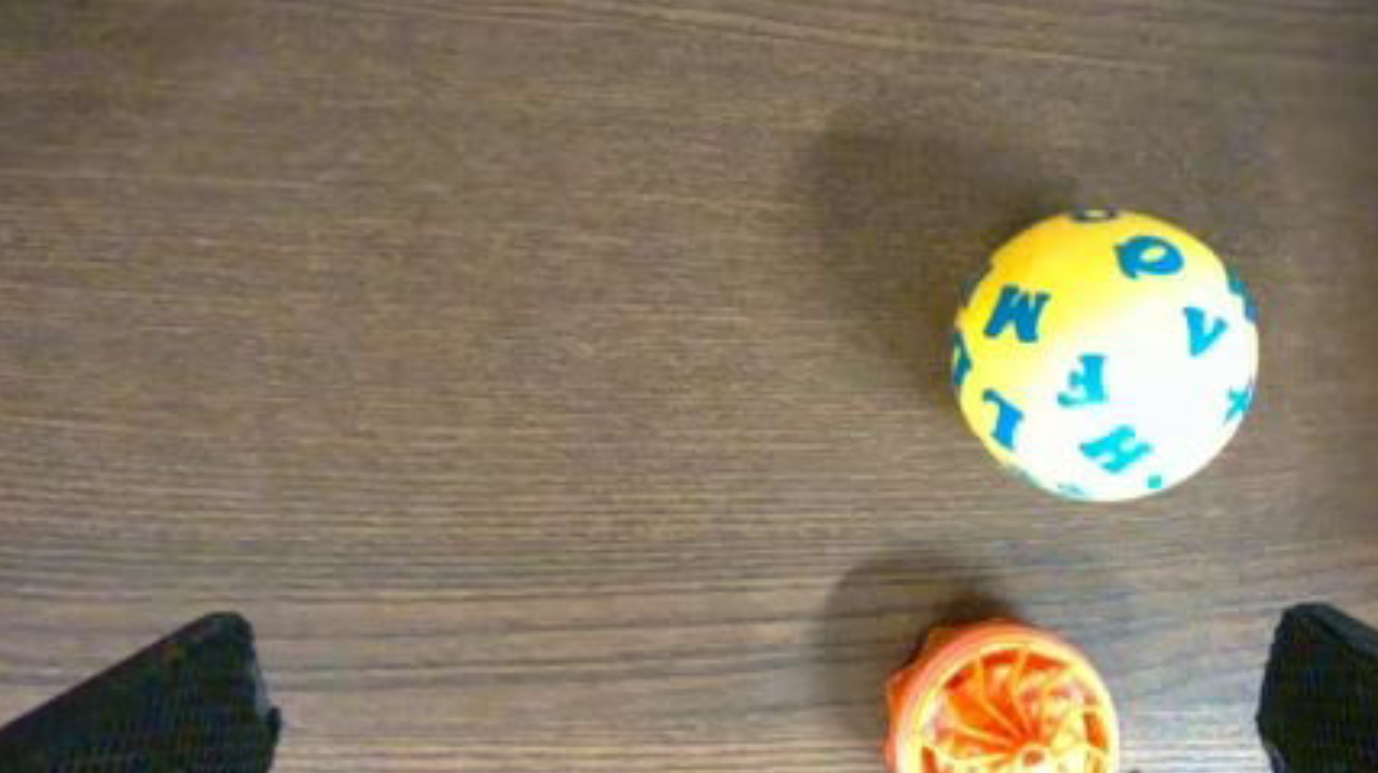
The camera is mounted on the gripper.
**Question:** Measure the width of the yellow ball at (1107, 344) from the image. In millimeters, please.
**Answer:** 63 mm.

